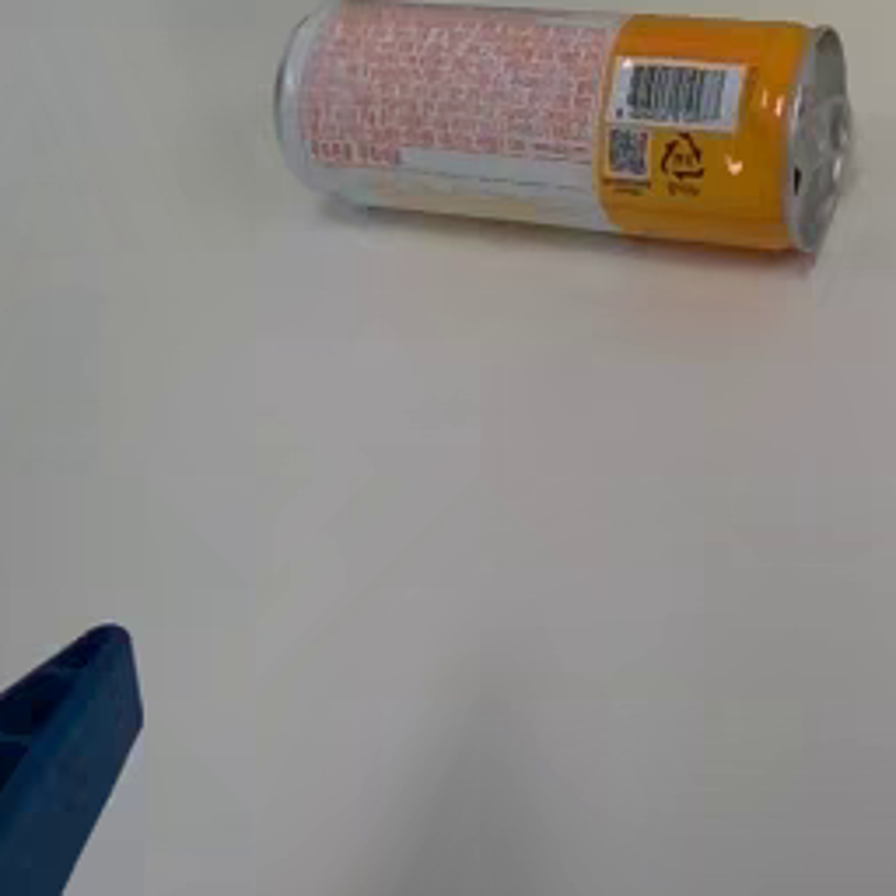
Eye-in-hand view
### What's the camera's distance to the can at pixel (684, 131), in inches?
11.9 in or so.

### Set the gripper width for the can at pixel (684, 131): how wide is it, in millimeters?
Approximately 50 mm.

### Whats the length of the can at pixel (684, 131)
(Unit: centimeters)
It measures roughly 14.0 cm.

